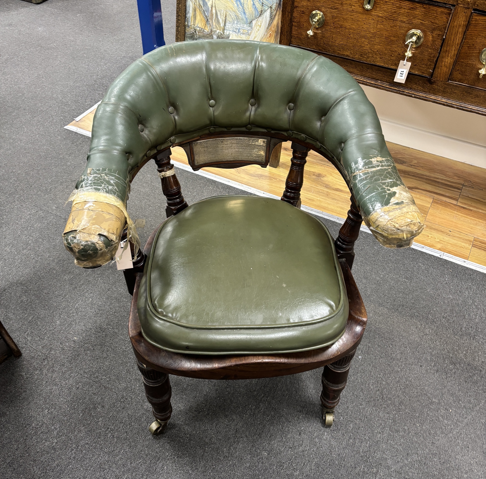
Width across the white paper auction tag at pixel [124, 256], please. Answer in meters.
0.031
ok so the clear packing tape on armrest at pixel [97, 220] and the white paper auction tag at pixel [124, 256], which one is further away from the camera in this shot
white paper auction tag
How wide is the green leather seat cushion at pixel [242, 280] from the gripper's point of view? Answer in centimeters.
38.0
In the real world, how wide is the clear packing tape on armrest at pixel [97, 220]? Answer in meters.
0.108
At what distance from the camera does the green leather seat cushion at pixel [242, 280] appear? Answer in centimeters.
121.8
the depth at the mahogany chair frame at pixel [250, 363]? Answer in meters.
1.169
